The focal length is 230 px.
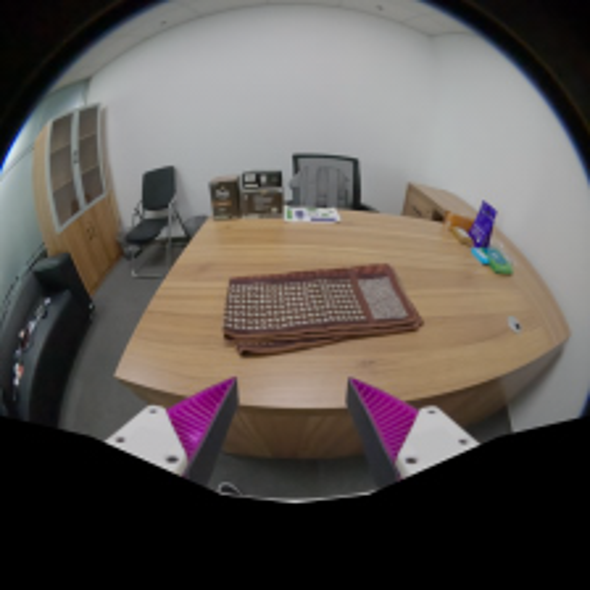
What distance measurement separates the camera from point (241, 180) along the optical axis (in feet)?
2.266

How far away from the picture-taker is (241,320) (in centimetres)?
39.8

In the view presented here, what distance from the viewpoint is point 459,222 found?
2.505 ft

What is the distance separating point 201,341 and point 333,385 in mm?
236

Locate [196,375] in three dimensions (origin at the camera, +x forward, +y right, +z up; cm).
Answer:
(32.8, -15.8, -13.0)

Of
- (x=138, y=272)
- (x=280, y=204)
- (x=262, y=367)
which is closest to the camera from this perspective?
(x=262, y=367)

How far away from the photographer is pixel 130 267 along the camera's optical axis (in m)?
1.827

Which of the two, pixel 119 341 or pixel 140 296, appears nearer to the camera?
pixel 119 341

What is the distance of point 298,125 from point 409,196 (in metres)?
1.000

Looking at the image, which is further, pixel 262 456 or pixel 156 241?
pixel 156 241

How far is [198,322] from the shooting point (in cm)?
41.0

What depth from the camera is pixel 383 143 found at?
4.941ft

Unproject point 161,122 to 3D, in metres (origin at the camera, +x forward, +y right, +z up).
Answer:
(1.267, -1.142, 1.468)

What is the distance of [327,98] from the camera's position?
1.269 meters

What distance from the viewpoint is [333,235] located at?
2.209 feet

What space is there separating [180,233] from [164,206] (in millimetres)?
380

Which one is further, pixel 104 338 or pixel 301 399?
pixel 104 338

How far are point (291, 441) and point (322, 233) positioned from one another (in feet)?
1.942

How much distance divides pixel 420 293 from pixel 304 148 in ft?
5.231

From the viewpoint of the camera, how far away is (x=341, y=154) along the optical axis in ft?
5.215

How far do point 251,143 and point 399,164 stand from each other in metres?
1.251

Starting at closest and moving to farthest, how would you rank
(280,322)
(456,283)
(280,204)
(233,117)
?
(280,322) → (456,283) → (280,204) → (233,117)

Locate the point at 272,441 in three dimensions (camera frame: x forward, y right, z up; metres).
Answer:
(0.511, -0.059, -0.383)
